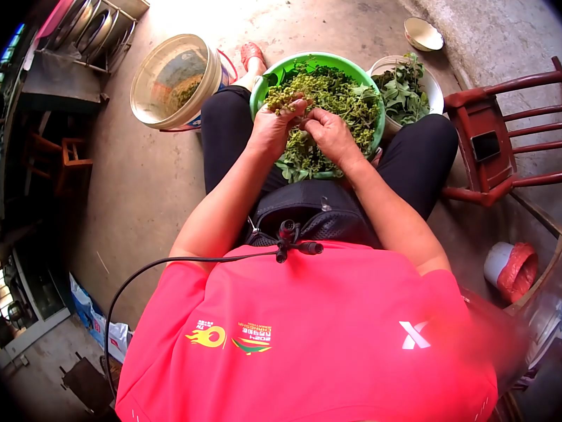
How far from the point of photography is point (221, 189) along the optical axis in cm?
32.8

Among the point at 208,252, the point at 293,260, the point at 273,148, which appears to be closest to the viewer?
the point at 293,260

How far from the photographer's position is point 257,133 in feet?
1.12

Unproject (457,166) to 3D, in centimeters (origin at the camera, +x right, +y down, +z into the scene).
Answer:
(76.5, -20.2, 69.1)

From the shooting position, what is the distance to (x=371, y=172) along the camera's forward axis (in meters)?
0.32

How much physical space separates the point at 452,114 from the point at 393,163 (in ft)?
1.29

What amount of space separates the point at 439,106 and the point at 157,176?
3.828ft

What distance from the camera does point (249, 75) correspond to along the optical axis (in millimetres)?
624

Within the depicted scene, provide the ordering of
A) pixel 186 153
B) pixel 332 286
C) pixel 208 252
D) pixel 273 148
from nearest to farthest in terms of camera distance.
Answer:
pixel 332 286
pixel 208 252
pixel 273 148
pixel 186 153

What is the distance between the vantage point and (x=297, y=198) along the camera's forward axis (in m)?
0.32

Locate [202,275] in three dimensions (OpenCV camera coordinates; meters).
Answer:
(-0.103, 0.084, 0.260)

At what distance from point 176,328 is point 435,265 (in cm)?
33.9

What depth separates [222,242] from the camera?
31.5cm

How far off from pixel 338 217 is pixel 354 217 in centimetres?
2.4

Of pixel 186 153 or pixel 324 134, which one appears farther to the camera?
pixel 186 153

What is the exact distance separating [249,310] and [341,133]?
289mm

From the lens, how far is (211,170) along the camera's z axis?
426 millimetres

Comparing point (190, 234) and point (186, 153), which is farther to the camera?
point (186, 153)

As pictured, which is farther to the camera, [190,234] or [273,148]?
[273,148]

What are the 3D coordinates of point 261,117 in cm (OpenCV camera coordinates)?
(-3.4, -16.0, 34.5)

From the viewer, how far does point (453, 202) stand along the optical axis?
0.72 metres

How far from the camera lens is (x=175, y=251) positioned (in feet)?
0.99

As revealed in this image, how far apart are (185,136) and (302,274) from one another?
86.7 cm
